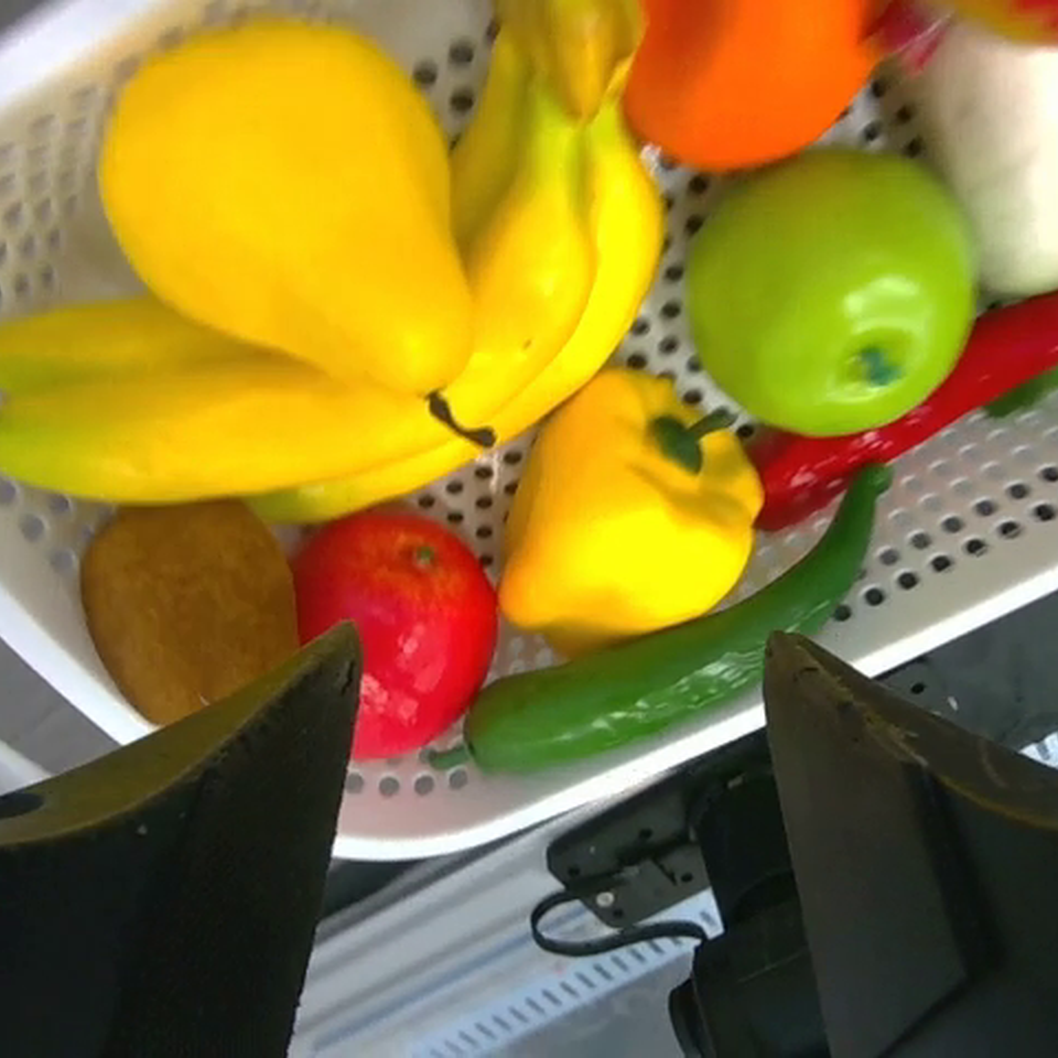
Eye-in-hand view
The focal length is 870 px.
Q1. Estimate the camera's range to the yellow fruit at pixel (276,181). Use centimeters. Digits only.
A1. 17.3

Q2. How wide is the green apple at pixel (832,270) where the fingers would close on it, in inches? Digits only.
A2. 2.9

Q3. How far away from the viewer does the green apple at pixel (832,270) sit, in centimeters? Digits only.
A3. 21.4

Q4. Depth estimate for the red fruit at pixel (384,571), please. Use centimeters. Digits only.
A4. 26.1

